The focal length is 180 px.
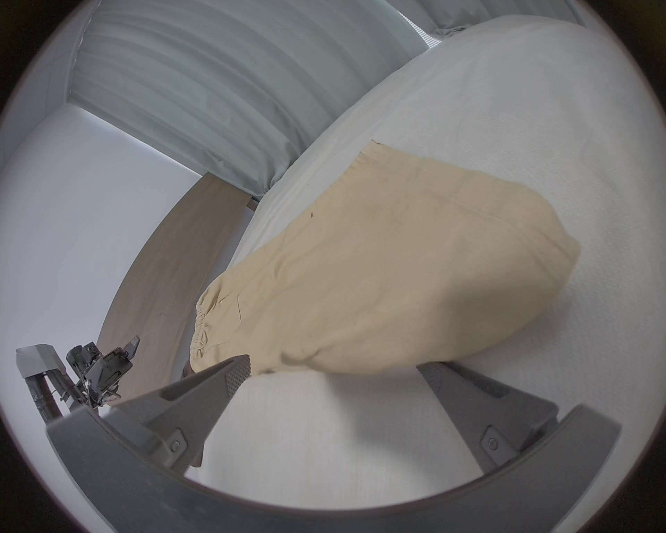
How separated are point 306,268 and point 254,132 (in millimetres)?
1160

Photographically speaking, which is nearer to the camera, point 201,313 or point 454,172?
point 454,172

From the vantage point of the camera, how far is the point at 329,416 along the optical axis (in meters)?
0.10

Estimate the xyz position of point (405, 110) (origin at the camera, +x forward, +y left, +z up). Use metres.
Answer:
(0.219, -0.117, 0.251)

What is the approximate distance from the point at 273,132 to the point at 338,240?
1.08 m

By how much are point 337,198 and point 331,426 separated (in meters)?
0.22

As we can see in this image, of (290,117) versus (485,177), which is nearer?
(485,177)

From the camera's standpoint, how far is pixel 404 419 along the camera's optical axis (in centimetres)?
6.8

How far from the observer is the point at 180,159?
915 mm

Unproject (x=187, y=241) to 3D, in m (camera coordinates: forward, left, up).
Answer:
(0.837, 0.814, 0.144)

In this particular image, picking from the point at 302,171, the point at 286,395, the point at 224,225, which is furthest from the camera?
the point at 224,225

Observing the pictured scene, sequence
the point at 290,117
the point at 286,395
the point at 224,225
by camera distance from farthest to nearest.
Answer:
the point at 224,225, the point at 290,117, the point at 286,395

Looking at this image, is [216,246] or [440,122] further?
[216,246]

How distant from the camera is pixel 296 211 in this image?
36.8 centimetres

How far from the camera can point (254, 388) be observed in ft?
0.62

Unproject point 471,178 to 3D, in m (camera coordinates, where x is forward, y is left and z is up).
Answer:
(0.090, -0.089, 0.057)

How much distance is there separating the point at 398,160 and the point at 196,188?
1.33 metres

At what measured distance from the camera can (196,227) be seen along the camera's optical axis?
2.944ft

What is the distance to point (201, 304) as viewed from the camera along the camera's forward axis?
34.1cm

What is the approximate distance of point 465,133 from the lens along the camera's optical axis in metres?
0.11

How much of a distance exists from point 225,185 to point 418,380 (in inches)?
58.13

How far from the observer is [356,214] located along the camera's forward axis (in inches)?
6.36

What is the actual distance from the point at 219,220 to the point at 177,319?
2.109 ft
